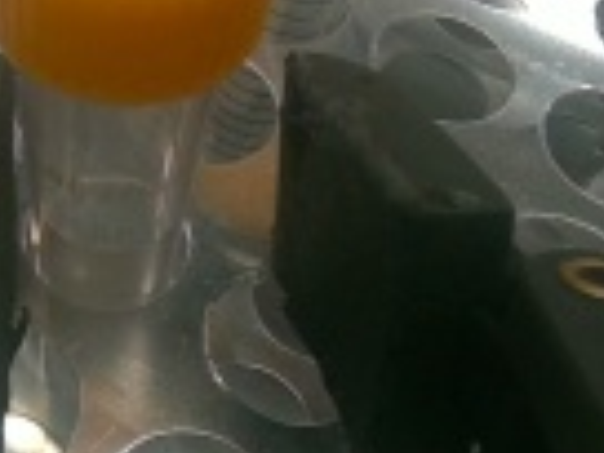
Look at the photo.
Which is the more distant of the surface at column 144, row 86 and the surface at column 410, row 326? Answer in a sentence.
That would be the surface at column 410, row 326.
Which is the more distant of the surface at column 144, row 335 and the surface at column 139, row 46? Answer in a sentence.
That would be the surface at column 144, row 335.
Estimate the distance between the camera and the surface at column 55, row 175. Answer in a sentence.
It's 7.7 cm away.
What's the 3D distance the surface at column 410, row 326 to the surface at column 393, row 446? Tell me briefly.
Roughly 1.2 cm in a straight line.
